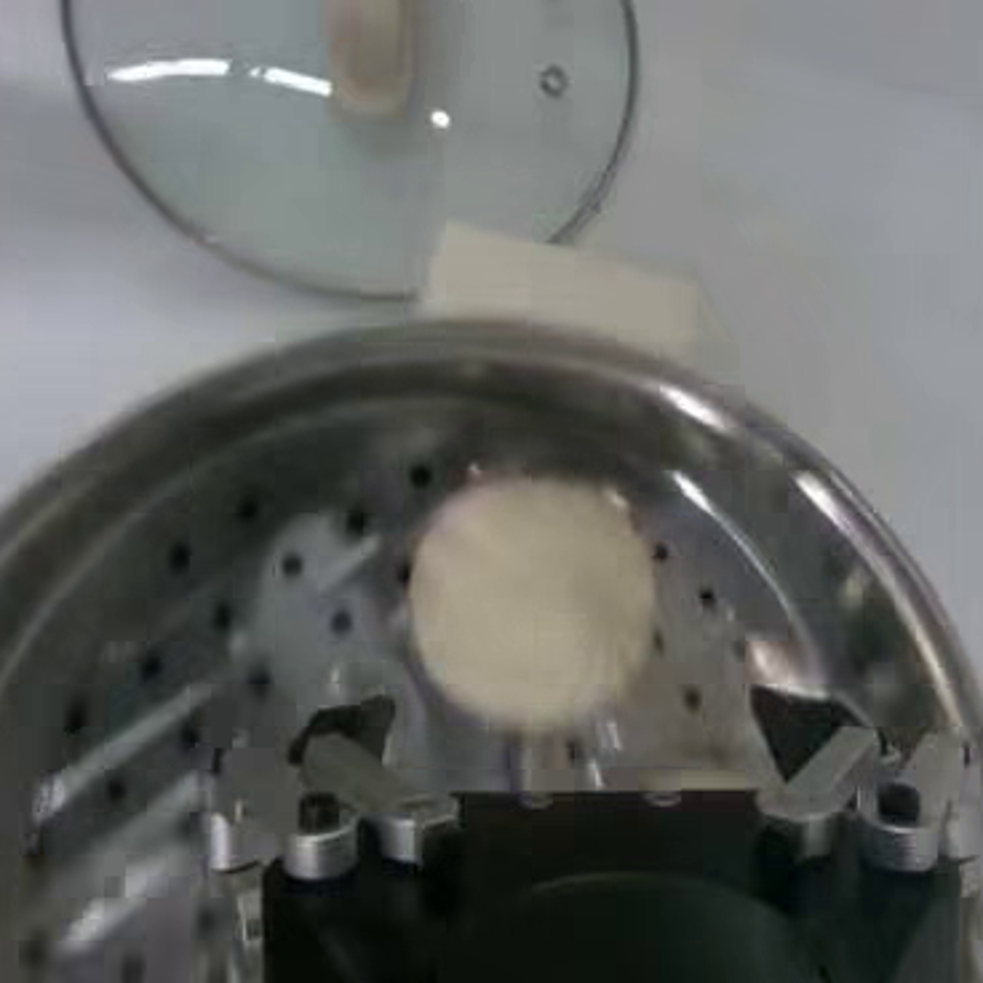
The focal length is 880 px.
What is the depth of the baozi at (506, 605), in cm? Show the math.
True size ≈ 7.5 cm
Edges: (410, 605), (655, 605)
Size in pixels = 655 - 410 = 245 px
Depth = focal length · true size / size in pixels = 880 · 7.5 / 245 = 26.9 cm
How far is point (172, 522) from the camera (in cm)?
26.6
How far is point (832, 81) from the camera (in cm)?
50.8
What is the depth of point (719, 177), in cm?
48.5
